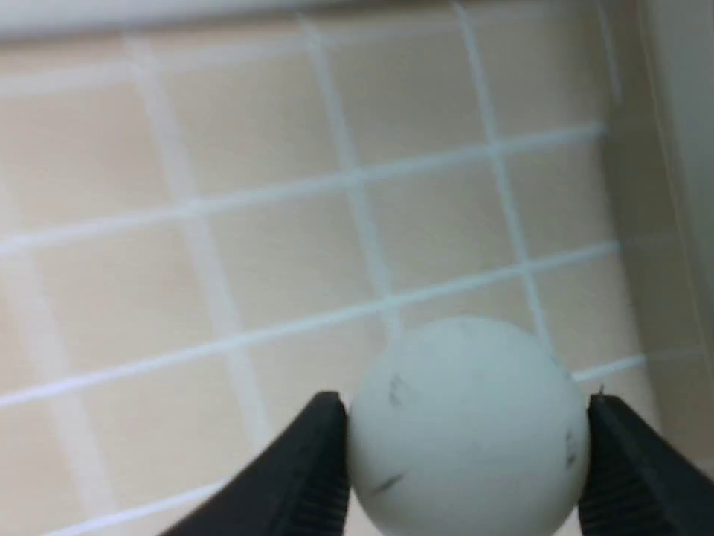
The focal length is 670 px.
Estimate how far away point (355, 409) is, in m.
0.109
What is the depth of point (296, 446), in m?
0.095
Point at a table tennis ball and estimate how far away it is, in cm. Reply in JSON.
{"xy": [468, 434], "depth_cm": 9.9}
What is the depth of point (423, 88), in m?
0.210
